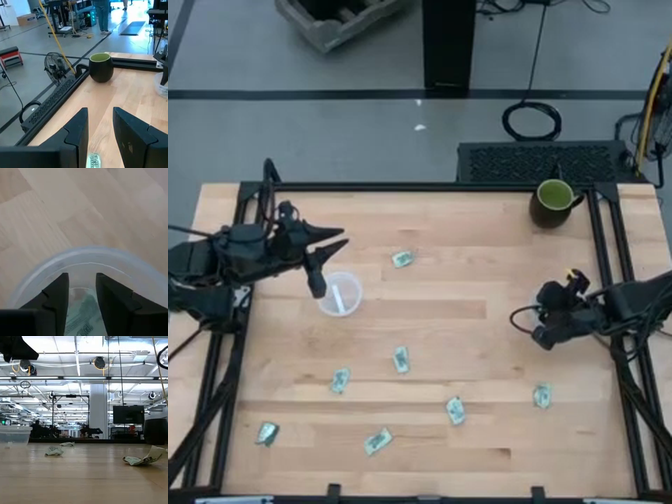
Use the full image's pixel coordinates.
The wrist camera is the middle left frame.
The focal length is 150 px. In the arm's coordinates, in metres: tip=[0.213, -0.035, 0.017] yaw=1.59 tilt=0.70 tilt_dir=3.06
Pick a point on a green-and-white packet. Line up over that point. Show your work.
Green-and-white packet: pixel (81, 312)
Going straight down, the gripper lands at: (75, 284)
Error right in the picture ≈ 0.005 m
Error up in the picture ≈ -0.025 m
Picture right, in the arm's axes = (cos(yaw), sin(yaw)) = (cos(1.59), sin(1.59)) = (-0.019, 1.000)
Picture up, in the arm's axes = (-sin(yaw), cos(yaw)) = (-1.000, -0.019)
Move = error right · picture right + error up · picture up = 0.005 · (-0.019, 1.000) + (-0.025) · (-1.000, -0.019) = (0.025, 0.005) m
New position = tip + move = (0.213, -0.035) + (0.025, 0.005) = (0.238, -0.030) m
Length of the move = √(0.025² + 0.005²) = 0.025 m
Lined up before the move (within 0.02 m)? 0.025 ≥ 0.02, so no
